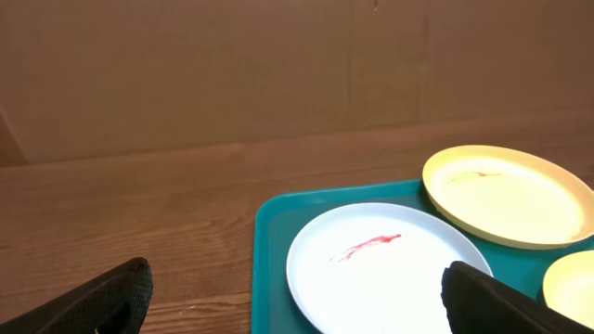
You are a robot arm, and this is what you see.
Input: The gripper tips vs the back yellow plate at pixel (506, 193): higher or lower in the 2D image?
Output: lower
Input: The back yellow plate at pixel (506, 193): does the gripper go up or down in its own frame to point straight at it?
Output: down
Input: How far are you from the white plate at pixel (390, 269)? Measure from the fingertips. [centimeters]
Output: about 23.5 cm
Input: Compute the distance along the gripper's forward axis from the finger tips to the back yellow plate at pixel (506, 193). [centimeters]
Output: about 25.9 cm
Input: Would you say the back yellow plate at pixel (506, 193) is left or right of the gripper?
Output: right
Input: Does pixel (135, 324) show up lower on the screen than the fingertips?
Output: yes
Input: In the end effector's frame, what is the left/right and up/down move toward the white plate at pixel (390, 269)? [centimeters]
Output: 9.2 cm to the right, 15.1 cm down
